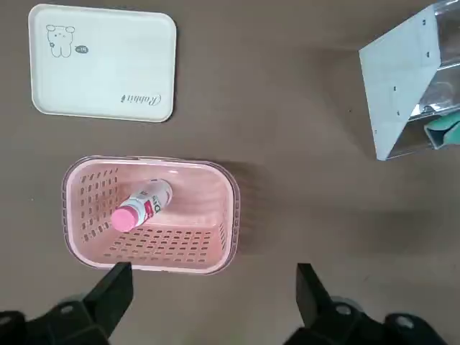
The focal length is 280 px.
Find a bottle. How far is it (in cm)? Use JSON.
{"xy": [147, 201], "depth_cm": 48.7}
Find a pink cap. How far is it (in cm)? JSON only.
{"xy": [125, 217], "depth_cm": 43.3}
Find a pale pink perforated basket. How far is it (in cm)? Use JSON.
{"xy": [190, 237], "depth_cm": 60.6}
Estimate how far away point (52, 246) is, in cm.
66.5
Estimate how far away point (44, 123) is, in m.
0.62
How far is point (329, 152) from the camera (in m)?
0.62
